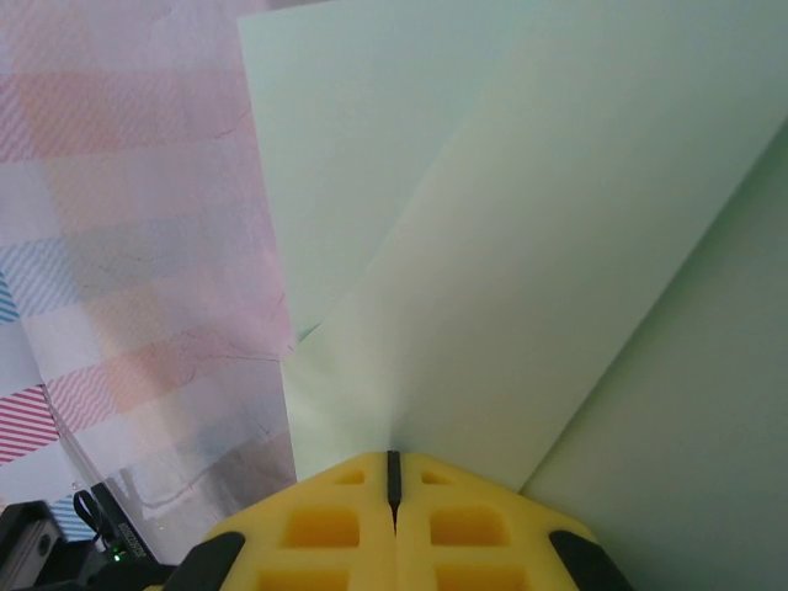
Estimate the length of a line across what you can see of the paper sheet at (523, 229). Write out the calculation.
Actual size ≈ 3.2 cm
Edges: (432, 166), (645, 313)
Apparent size = √((645 − 432)² + (313 − 166)²) = 259 px
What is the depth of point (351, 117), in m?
0.074
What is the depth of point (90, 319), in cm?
25.8
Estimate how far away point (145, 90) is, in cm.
12.1
